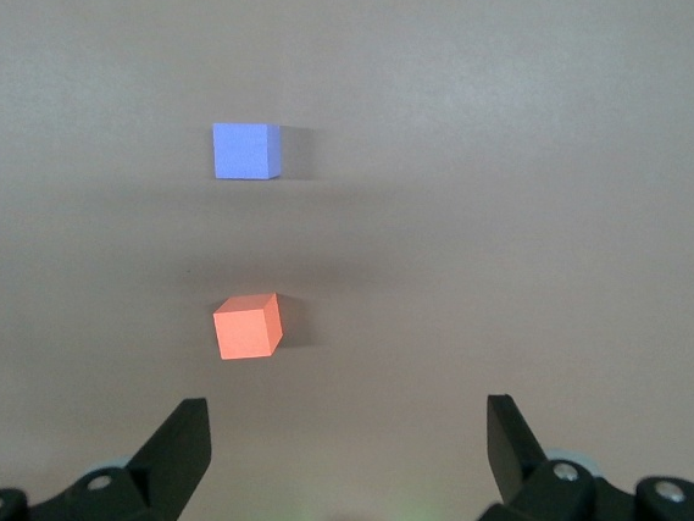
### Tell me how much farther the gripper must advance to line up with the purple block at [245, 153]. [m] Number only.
0.37

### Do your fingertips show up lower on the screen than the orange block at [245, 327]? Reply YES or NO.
YES

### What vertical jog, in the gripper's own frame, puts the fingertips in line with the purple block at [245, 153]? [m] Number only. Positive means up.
0.10

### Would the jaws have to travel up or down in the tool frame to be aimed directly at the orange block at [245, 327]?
down

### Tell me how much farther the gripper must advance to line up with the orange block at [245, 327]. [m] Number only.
0.39

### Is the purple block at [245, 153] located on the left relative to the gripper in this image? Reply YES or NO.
YES

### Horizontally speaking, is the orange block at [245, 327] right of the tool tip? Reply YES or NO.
NO

